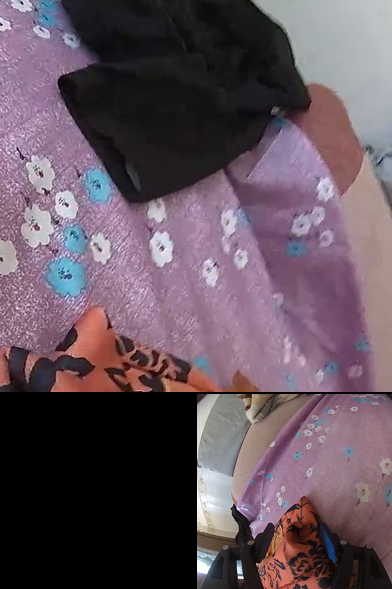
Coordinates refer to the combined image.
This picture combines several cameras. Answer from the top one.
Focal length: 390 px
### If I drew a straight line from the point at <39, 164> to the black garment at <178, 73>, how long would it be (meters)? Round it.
Around 0.14 m.

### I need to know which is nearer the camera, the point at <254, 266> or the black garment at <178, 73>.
The black garment at <178, 73>, by the look of it.

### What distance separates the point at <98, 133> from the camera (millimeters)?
The point at <98, 133> sits about 269 mm away.

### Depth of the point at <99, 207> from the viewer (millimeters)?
Close to 244 mm.

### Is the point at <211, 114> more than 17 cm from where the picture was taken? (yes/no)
yes

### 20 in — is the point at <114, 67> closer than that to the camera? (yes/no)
yes

